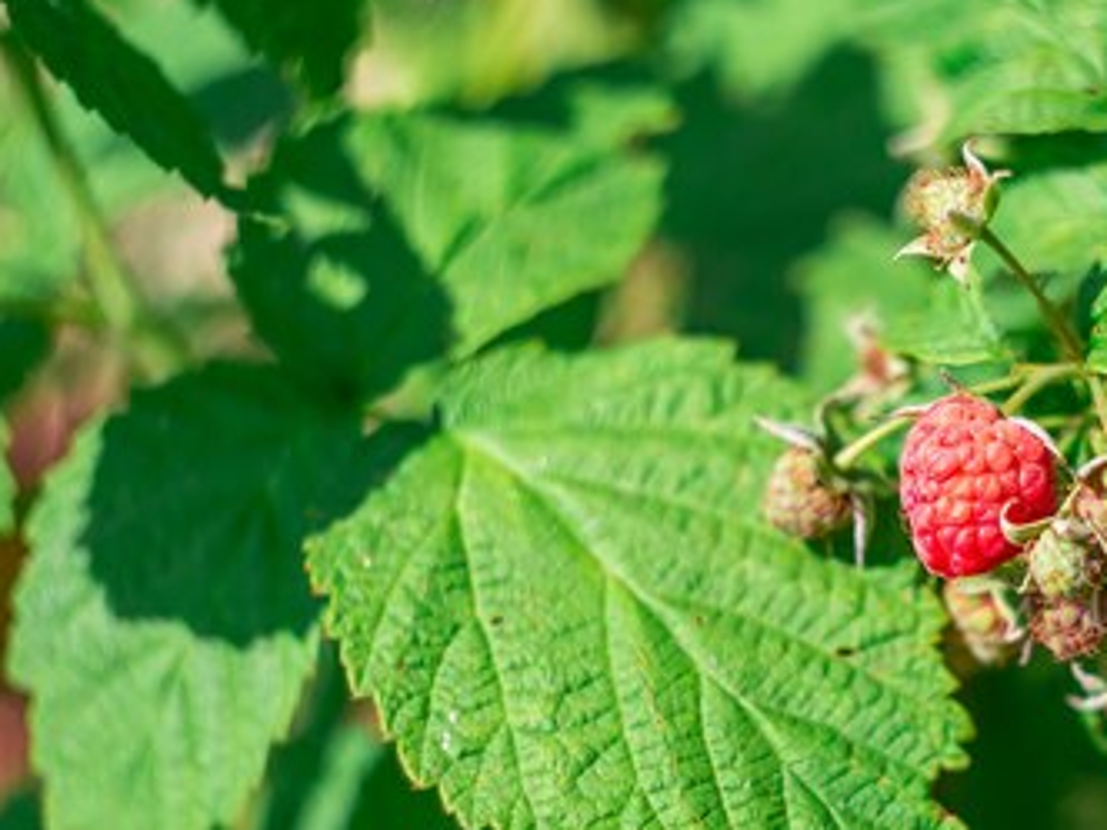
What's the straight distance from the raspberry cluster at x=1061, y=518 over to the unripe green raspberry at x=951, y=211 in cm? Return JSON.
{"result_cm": 3.5}
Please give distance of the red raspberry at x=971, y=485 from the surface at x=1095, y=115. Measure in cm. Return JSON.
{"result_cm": 6.9}
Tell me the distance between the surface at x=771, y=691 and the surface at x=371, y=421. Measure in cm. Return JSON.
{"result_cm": 7.7}
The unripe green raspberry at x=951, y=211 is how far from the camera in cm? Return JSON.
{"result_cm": 34.7}
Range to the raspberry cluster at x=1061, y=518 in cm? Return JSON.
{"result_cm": 33.9}
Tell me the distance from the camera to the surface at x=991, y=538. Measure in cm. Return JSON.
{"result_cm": 34.1}
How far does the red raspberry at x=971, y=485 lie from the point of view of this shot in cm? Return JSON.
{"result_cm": 34.0}
